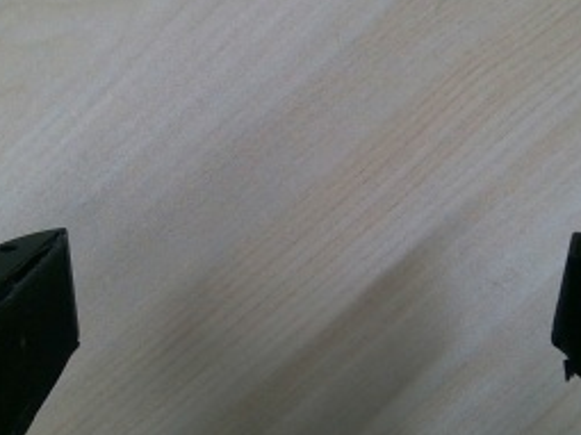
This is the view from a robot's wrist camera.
Looking at this photo, what's the depth of point 235,96 (cm)? Leave out the unit. 13.6
Depth estimate for point 135,74, please. Report lengths in cm. Leave out the unit. 13.6
Depth check: which is nearer the camera, point 488,231 or point 5,317? point 5,317
Next, the distance between point 235,96 and point 488,231. Report lengths in cm. Leave out the unit. 7.7
Please report the distance between the lens and point 547,417. Report lengths in cm. Leave out the unit. 12.8
